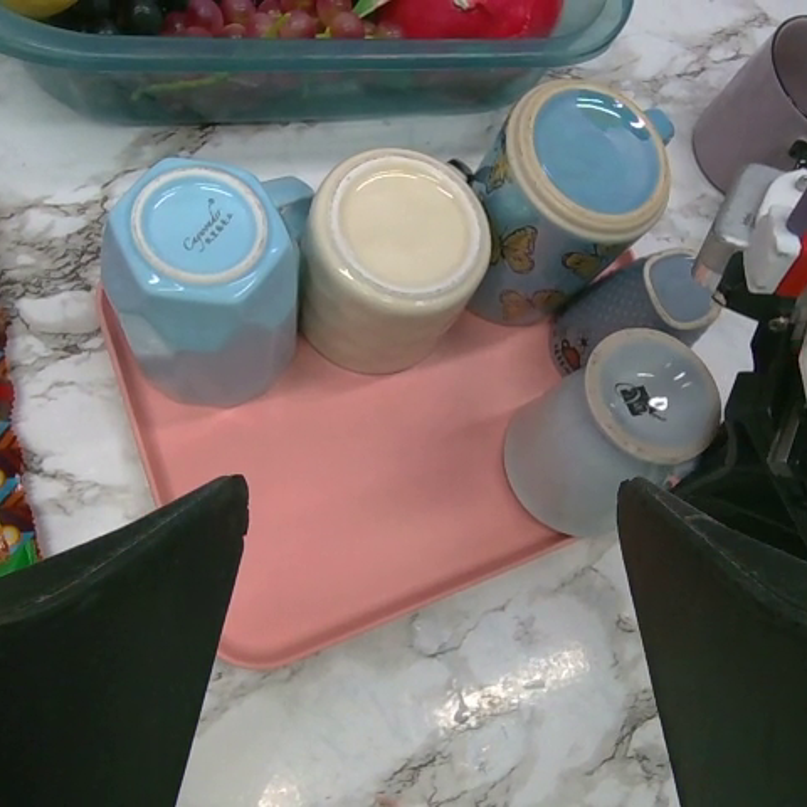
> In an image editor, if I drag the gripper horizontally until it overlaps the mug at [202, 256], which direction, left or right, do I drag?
Left.
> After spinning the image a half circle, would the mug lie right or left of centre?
Right.
